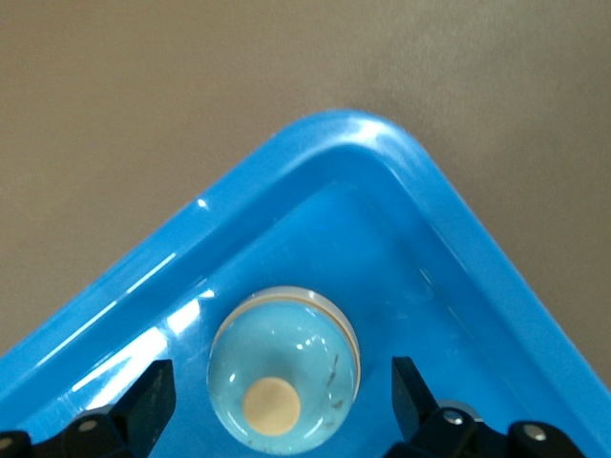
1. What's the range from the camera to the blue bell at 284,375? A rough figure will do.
Roughly 13 cm
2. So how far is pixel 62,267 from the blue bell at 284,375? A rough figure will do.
Roughly 12 cm
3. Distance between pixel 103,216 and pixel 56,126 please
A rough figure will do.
Roughly 5 cm
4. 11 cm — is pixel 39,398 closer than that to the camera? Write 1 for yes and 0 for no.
0
